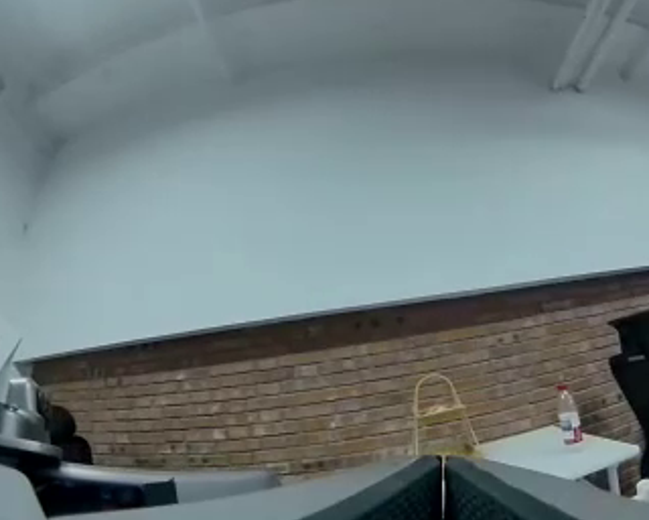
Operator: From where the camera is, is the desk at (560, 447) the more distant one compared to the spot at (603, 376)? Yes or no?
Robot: no
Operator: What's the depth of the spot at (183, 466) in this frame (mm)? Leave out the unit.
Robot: 1361
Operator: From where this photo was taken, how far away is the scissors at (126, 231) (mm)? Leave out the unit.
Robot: no scissors visible
